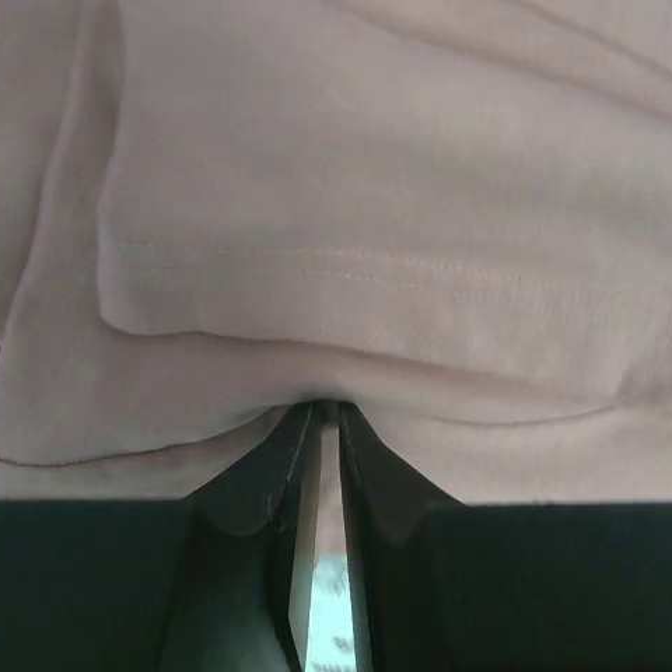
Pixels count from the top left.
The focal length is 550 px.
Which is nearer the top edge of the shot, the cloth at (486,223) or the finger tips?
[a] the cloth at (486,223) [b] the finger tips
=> [a] the cloth at (486,223)
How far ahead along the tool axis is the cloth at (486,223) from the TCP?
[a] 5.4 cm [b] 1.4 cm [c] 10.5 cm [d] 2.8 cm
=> [d] 2.8 cm
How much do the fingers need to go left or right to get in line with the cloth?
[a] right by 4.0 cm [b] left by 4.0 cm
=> [a] right by 4.0 cm
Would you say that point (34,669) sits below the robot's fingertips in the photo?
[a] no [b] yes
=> [b] yes
